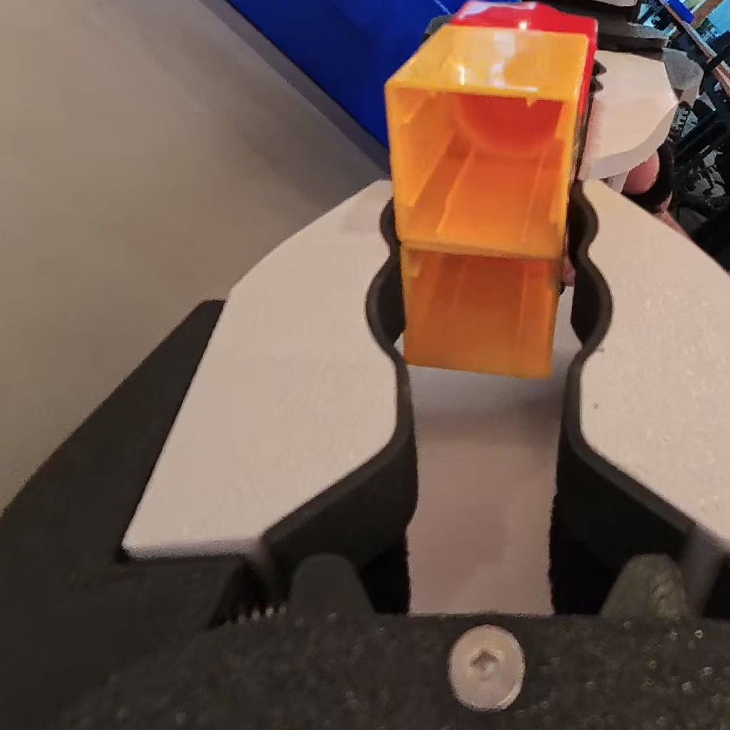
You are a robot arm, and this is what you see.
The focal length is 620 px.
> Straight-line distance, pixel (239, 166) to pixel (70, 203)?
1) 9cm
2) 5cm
1
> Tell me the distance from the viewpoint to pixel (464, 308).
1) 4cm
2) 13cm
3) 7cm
2
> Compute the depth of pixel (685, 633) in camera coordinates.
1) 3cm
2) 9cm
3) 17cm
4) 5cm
4
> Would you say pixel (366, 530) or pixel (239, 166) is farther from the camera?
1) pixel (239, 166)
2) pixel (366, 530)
1
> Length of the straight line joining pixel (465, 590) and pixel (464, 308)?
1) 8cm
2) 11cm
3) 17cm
3
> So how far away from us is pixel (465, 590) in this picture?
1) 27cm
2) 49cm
1
